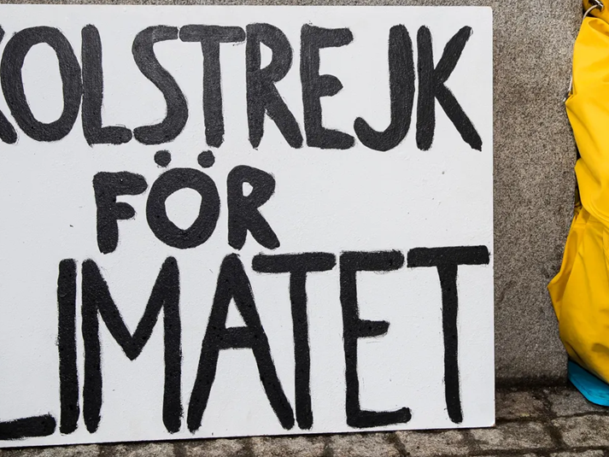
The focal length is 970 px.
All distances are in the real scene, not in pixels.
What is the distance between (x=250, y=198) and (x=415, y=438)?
31.7 inches

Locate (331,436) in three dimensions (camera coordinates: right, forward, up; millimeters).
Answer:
(78, 2722, -575)

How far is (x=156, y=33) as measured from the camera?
2.70 metres

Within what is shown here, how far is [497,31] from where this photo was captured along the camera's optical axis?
2.79 meters

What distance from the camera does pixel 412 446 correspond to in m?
2.65

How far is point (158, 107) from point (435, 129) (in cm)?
77

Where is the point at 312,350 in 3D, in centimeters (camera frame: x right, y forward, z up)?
(2, 273, -34)

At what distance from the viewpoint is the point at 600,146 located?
245 cm

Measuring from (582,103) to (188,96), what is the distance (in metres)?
1.08

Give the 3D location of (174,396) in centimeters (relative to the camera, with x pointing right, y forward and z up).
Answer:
(-35, 271, -45)

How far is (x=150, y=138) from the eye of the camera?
2.70 metres

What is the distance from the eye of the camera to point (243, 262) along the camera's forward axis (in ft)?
8.90

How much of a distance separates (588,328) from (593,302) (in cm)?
9

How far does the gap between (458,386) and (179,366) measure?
77 centimetres

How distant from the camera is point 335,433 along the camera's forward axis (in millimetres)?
2730

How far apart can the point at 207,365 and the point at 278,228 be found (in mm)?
418

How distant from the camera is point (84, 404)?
271cm

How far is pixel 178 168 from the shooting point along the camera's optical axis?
2707 millimetres
